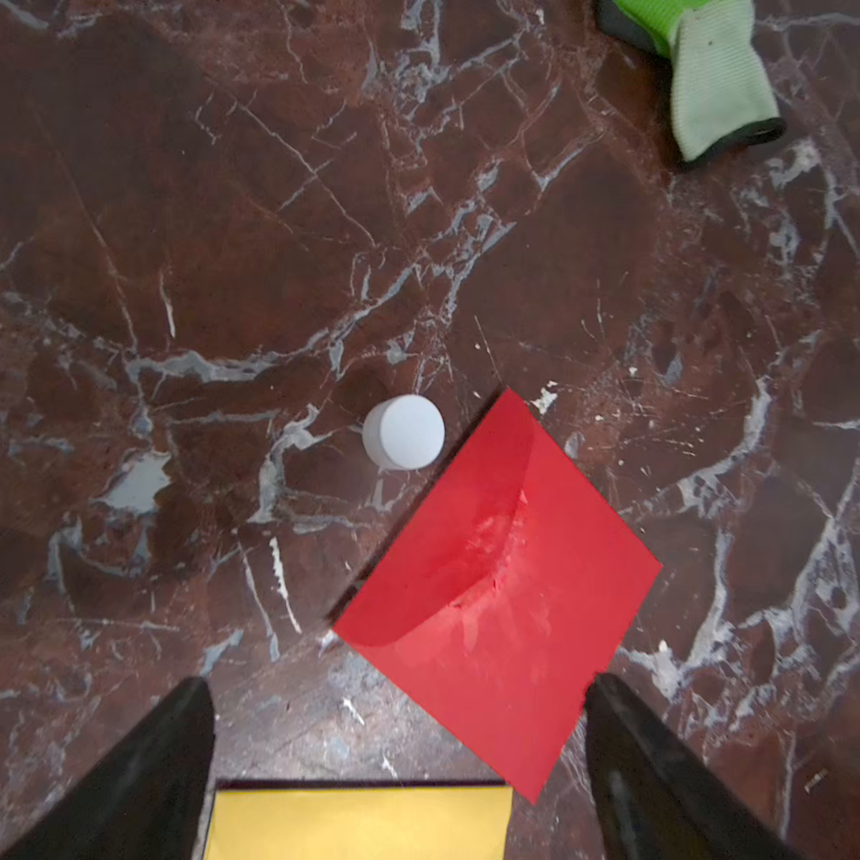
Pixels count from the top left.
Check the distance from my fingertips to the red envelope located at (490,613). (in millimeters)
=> I'd put it at 100 millimeters.
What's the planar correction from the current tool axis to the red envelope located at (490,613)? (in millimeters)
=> To line the gripper up with the red envelope located at (490,613) in its own frame, it should move 36 millimeters to the right and 57 millimeters down.
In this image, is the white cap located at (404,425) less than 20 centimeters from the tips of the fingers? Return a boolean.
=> True
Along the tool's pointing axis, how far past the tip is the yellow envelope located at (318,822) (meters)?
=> 0.026 meters more.
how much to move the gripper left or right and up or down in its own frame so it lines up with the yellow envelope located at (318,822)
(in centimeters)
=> You'd move 2.7 centimeters to the left and 9.5 centimeters down.
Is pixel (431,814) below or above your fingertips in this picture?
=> In the picture, pixel (431,814) is below the fingertips.
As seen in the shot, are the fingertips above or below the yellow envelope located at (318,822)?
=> In the shot, the fingertips are above the yellow envelope located at (318,822).
